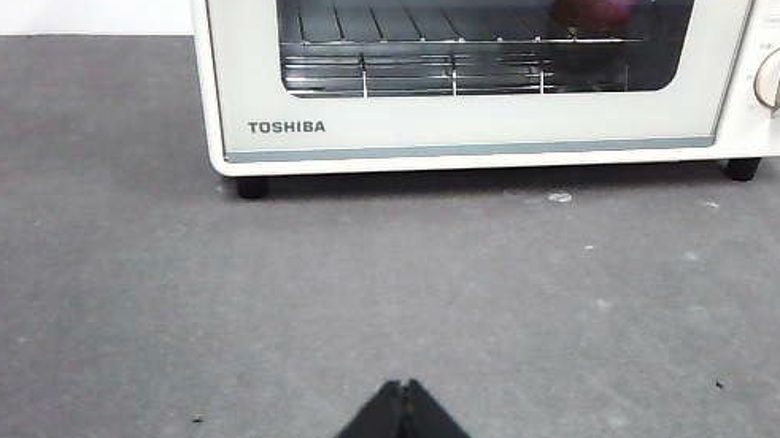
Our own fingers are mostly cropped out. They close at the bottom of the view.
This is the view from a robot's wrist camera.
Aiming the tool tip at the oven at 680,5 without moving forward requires 15 cm right and 6 cm up.
